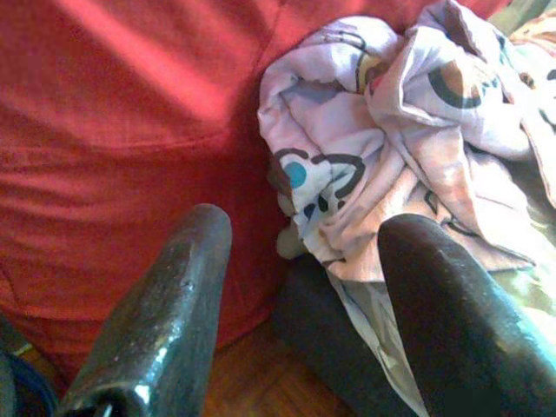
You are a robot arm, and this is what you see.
farther-by pixel 337,22 vs pixel 168,16 (m)	0.156
farther-by pixel 140,226 vs pixel 84,89 (m)	0.129
farther-by pixel 102,67 vs pixel 485,294 (m)	0.157
lens-to-pixel 171,65 distance (m)	0.252
spatial distance pixel 84,89 to pixel 140,226 (m)	0.161
